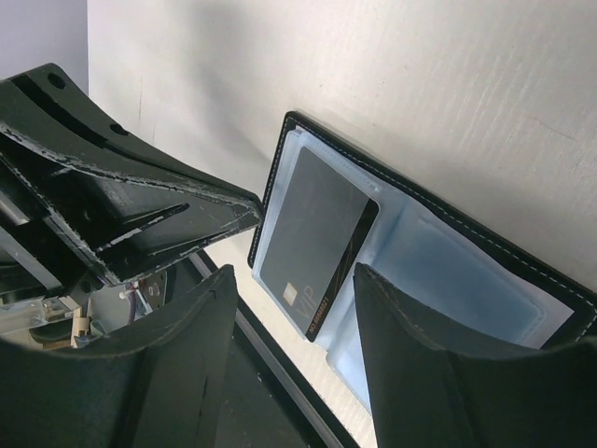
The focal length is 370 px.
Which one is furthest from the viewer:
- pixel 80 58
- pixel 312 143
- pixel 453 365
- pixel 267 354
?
pixel 80 58

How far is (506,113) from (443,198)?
0.035 meters

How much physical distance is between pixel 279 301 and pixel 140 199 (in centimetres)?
9.1

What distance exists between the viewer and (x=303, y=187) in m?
0.180

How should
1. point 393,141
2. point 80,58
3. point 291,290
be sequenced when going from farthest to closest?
point 80,58, point 291,290, point 393,141

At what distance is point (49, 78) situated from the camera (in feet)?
0.531

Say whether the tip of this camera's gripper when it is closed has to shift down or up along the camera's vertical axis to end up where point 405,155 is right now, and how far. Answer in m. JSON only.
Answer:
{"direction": "up", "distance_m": 0.047}

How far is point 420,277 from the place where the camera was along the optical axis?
14.1cm

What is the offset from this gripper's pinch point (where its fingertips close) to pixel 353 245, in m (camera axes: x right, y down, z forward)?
(0.025, -0.010, 0.010)

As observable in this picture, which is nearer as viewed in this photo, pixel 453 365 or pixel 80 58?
pixel 453 365

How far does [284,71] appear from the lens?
7.74 inches

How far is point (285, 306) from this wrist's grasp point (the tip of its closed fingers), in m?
0.059

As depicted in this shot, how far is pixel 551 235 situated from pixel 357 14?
11.7 cm

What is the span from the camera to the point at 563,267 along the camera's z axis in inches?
4.38

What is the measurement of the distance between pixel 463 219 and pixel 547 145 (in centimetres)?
3.4

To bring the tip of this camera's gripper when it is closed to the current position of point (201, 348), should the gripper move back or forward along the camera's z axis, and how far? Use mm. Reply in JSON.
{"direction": "back", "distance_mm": 56}

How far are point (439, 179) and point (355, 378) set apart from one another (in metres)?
0.101

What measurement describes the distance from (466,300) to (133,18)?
0.388 metres

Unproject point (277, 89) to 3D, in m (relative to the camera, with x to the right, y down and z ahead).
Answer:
(-0.012, -0.078, 0.203)

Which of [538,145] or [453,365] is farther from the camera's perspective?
[538,145]

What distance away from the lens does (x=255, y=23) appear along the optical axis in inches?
8.23

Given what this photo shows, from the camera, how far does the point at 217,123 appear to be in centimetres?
25.4

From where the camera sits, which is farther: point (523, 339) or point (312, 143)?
point (312, 143)

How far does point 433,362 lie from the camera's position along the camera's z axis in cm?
6.3

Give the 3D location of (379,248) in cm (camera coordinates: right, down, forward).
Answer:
(3.3, 0.8, 15.3)

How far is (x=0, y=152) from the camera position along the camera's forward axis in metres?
0.139

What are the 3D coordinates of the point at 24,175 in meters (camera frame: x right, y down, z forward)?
(-0.111, -0.022, 0.145)
